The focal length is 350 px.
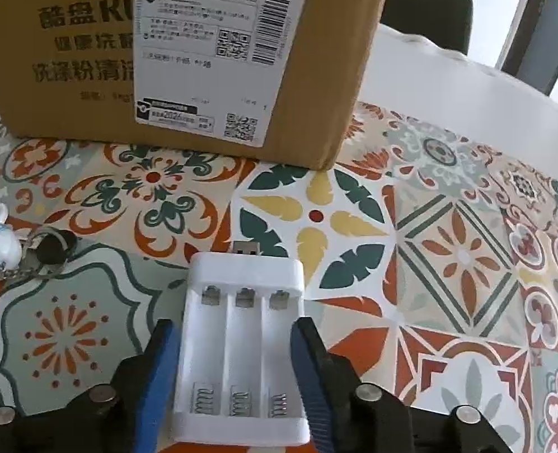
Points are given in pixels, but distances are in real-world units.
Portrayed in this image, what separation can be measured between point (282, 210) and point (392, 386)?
0.103m

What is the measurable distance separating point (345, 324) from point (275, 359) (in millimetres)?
38

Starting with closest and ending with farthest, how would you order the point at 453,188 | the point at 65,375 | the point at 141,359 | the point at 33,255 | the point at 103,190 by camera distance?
the point at 141,359, the point at 65,375, the point at 33,255, the point at 103,190, the point at 453,188

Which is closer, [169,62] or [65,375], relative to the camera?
[65,375]

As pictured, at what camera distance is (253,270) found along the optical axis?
0.137m

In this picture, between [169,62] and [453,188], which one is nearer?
[169,62]

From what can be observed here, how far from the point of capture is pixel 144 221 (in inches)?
6.44

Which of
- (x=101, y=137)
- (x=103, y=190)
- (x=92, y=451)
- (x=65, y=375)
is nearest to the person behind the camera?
(x=92, y=451)

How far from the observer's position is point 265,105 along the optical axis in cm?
16.9

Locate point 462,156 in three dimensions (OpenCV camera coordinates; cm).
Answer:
(15.2, -5.8, 25.1)

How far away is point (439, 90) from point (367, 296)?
0.289 m

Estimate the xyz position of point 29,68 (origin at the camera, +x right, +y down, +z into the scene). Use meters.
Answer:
(-0.141, -0.096, 0.147)

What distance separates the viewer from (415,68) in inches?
14.19

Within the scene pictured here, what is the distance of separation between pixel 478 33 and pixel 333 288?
57.53 inches

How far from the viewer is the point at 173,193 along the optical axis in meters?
0.178

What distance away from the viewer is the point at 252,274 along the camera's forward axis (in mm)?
136

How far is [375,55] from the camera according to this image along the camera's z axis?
0.361m

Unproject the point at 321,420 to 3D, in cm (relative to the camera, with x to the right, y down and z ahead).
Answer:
(1.2, 4.8, 7.6)

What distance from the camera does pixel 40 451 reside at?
0.167 ft

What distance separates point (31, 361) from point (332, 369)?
0.394 feet

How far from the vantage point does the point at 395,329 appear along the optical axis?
147mm

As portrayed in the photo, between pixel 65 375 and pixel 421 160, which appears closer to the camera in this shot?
pixel 65 375

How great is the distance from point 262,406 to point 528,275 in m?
0.187
